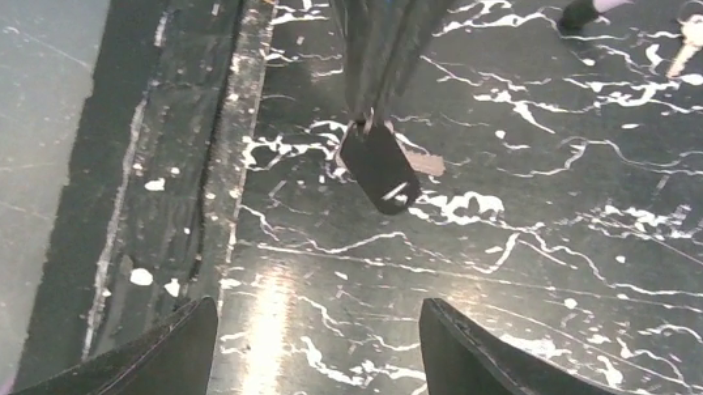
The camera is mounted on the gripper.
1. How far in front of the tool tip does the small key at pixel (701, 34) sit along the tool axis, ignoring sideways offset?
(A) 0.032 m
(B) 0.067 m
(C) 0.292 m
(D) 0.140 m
(C)
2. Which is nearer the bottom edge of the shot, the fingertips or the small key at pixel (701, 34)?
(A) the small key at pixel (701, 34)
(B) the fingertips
(B)
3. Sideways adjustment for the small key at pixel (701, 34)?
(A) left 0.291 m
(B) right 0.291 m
(B)
